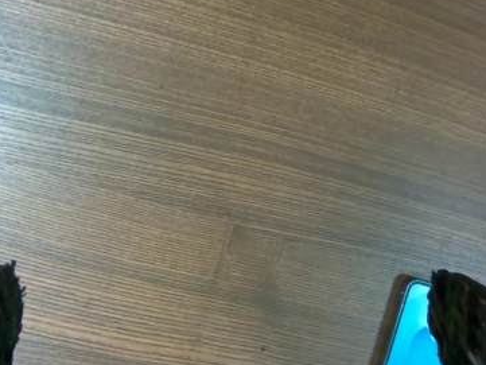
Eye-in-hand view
**Question:** fingers to the phone how far
No need to be exact.
**Answer:** 0.28 m

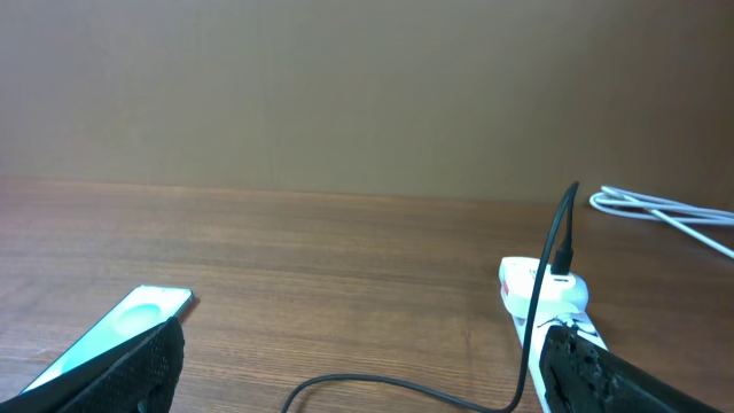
**Question:** fingers to the phone how far
No need to be exact.
**Answer:** 0.36 m

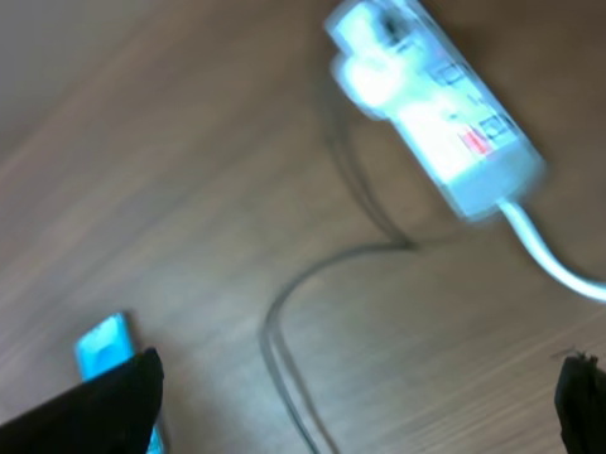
**Question:** fingers to the phone how far
No need to be exact.
**Answer:** 0.41 m

